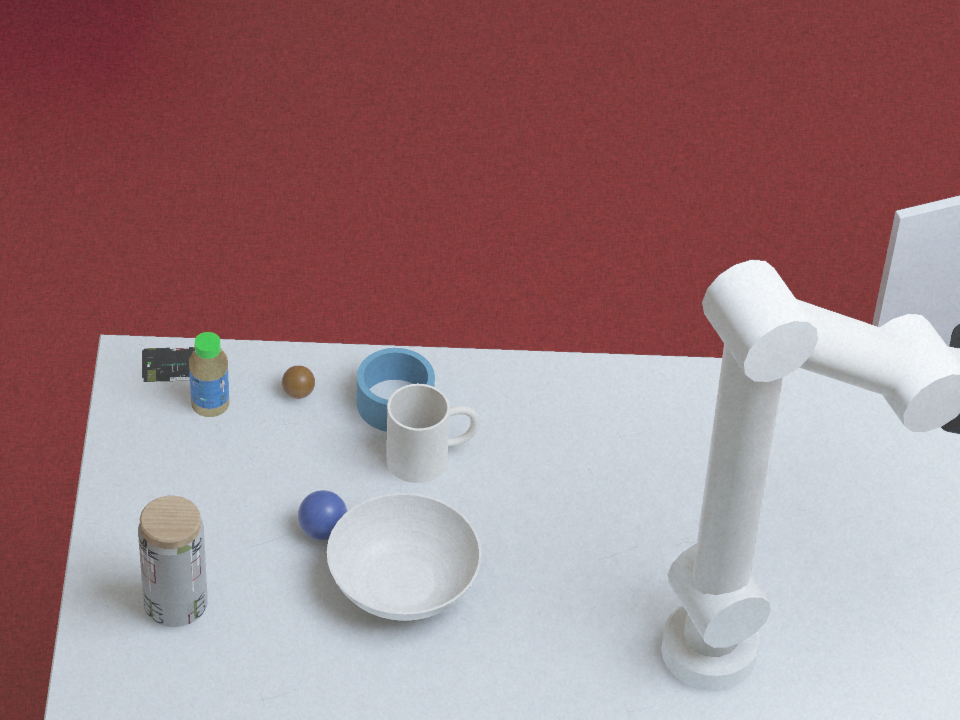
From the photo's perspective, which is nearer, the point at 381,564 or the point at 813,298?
the point at 381,564

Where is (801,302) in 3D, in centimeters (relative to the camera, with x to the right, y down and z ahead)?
(31.1, -5.6, 272.3)

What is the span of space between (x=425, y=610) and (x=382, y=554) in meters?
0.136

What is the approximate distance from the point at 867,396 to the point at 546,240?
1279mm

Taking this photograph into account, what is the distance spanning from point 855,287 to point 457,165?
0.694 meters

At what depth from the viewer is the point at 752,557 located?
296.1 centimetres

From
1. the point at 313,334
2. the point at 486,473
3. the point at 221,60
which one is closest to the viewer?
the point at 486,473

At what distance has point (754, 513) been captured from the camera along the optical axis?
289.5 cm

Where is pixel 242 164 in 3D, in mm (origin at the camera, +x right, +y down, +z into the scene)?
(-395, -325, 4678)

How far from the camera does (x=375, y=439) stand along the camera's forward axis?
330.4 centimetres

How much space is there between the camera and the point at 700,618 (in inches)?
117.90

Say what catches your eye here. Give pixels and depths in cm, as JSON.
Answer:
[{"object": "mug", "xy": [422, 432], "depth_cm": 319.6}]

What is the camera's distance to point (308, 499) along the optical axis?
3172 millimetres

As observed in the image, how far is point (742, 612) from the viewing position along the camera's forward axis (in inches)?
117.88

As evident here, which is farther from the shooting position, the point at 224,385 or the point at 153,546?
the point at 224,385

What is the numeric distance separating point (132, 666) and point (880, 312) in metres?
1.110

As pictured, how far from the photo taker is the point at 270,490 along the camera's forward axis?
3245mm

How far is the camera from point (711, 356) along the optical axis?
4.425 m
